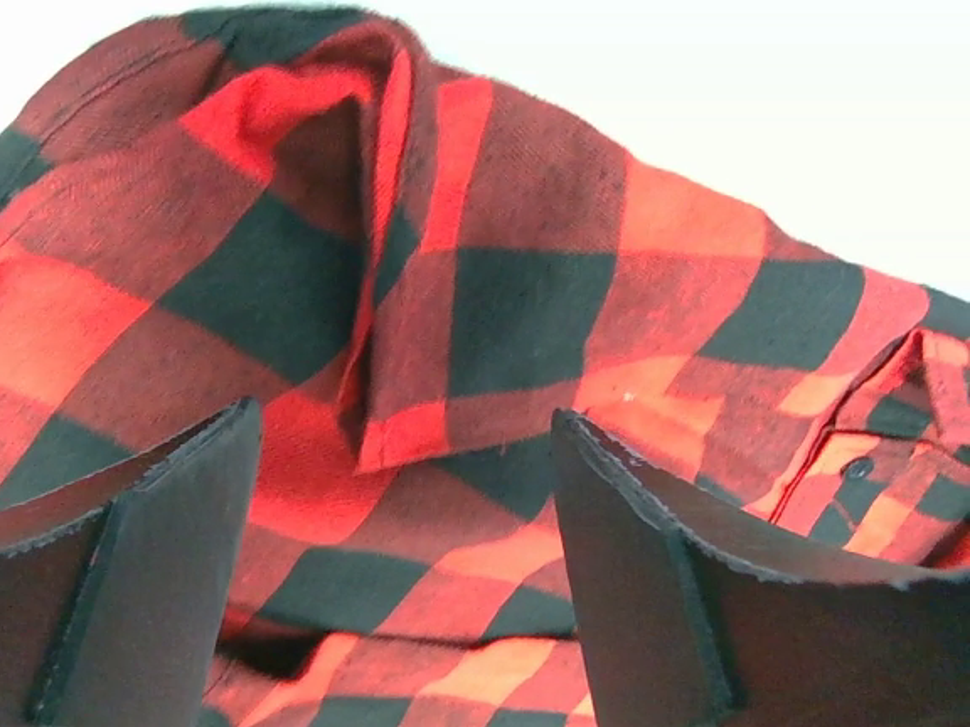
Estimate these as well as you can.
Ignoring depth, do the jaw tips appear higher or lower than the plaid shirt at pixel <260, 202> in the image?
lower
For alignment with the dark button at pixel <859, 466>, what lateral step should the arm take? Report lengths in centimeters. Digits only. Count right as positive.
+16.6
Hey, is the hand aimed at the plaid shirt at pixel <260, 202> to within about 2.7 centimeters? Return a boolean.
false
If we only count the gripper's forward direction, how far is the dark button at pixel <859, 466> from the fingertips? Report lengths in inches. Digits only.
1.6
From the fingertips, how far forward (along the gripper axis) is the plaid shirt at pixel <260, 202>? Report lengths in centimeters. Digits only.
3.1
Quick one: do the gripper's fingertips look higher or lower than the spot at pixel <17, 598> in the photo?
higher
